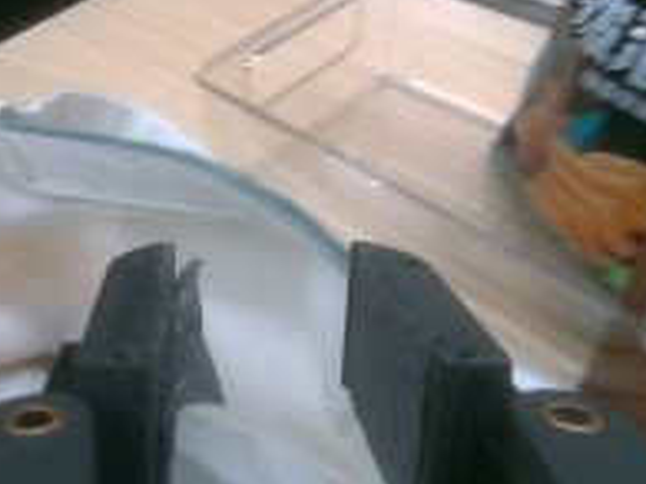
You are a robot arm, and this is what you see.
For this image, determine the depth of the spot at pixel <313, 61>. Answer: 47.3 cm
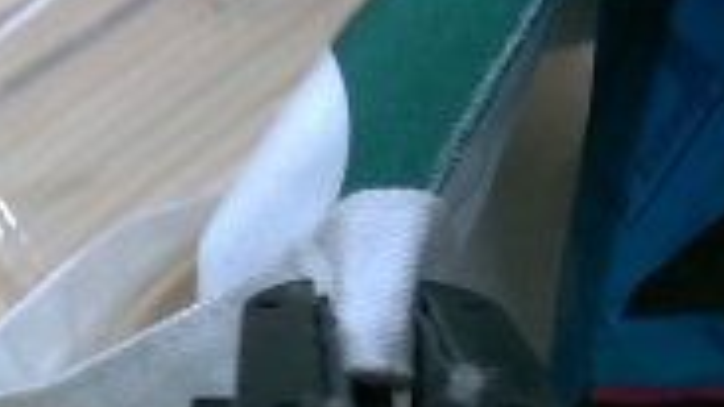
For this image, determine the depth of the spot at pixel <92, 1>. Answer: 33.4 cm
